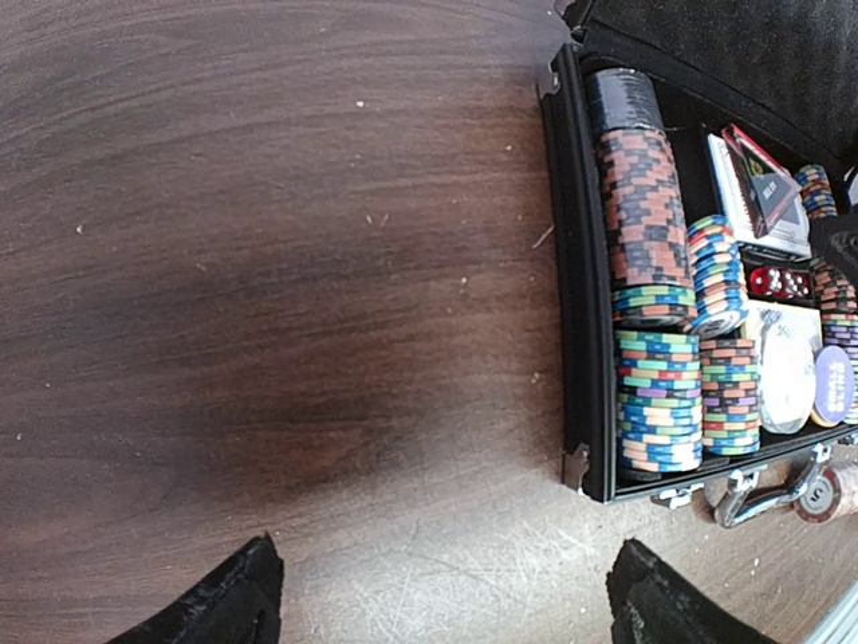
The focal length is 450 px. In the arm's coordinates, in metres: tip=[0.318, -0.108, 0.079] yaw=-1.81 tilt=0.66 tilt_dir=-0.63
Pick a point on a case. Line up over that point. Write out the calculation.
Case: at (760, 66)
Going straight down, the gripper lands at: (391, 507)
Error right in the picture ≈ 0.203 m
Error up in the picture ≈ 0.234 m
Picture right, in the arm's axes = (cos(yaw), sin(yaw)) = (cos(-1.81), sin(-1.81)) = (-0.237, -0.972)
Picture up, in the arm's axes = (-sin(yaw), cos(yaw)) = (0.972, -0.237)
Move = error right * picture right + error up * picture up = 0.203 * (-0.237, -0.972) + 0.234 * (0.972, -0.237) = (0.179, -0.253) m
Goal = tip + move = (0.318, -0.108) + (0.179, -0.253) = (0.497, -0.361) m
Length of the move = sqrt(0.179^2 + (-0.253)^2) = 0.310 m
Lined up to begin with (within 0.02 m)? 0.310 >= 0.02, so no
